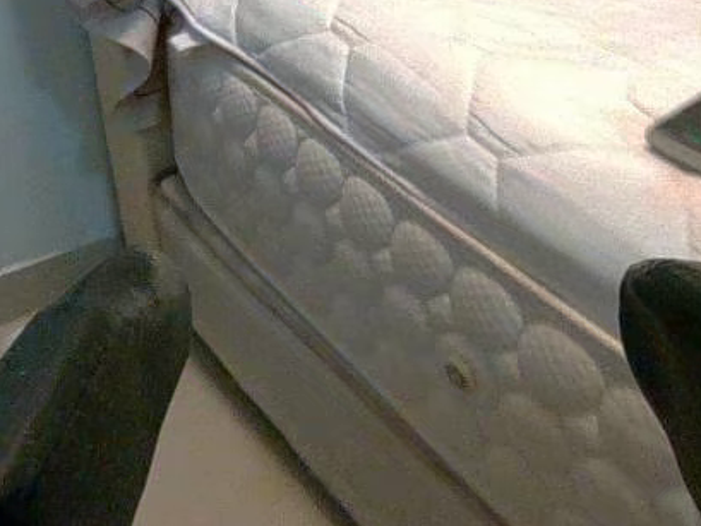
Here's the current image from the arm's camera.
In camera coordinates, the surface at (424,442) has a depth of 64 cm.
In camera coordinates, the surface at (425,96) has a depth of 54 cm.
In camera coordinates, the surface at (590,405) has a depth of 46 cm.
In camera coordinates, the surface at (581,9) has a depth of 64 cm.
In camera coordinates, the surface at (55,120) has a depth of 92 cm.
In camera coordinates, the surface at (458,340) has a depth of 54 cm.
